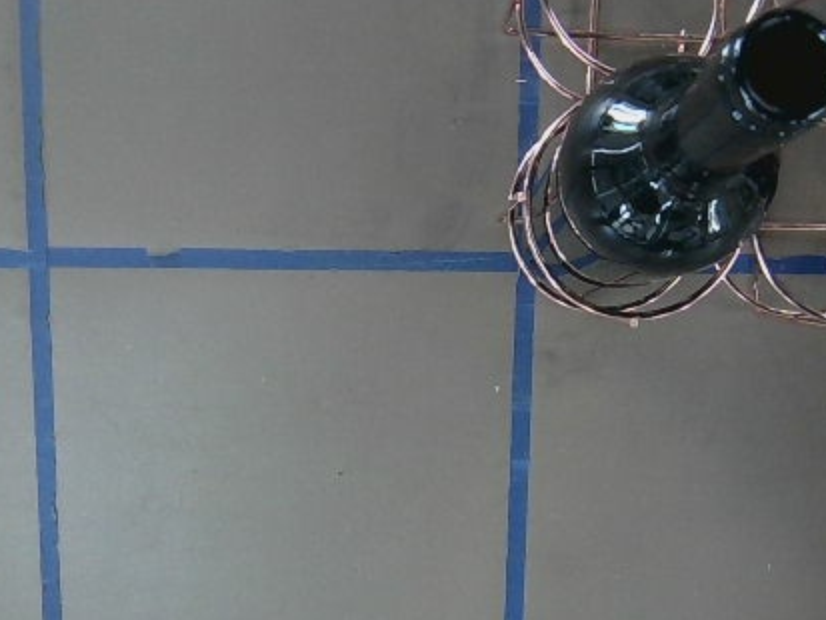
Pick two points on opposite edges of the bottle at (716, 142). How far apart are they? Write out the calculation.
True size ≈ 6.1 cm
Opposite edges: (615, 79), (776, 180)
Size in the image = √((776 − 615)² + (180 − 79)²) = 190 px
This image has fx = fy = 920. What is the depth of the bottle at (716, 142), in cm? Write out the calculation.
Distance from the camera = focal length × true size ÷ size in the image = 920 × 6.1 ÷ 190 = 29.5 cm
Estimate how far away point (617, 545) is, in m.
0.48
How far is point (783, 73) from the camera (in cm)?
20.6
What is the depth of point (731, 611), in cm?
48.9
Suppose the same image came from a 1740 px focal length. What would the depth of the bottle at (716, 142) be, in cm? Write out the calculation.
Distance from the camera = focal length × true size ÷ size in the image = 1740 × 6.1 ÷ 190 = 55.9 cm
